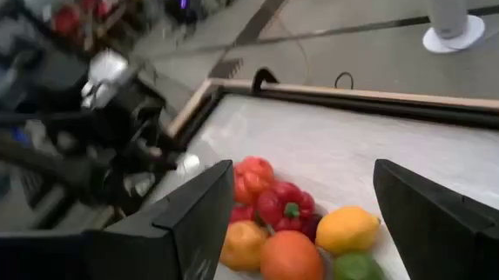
40 millimetres wide hole, the red bell pepper @ (285, 206) pass or not
True or false?
False
How far back from the lens is the red bell pepper @ (285, 206) (millimeters)? Spell it out.
Three hundred seventy-nine millimetres
Tell me the distance from the viewpoint to the yellow lemon @ (348, 227). (Unit: millimeters) Spell it out.
Three hundred nineteen millimetres
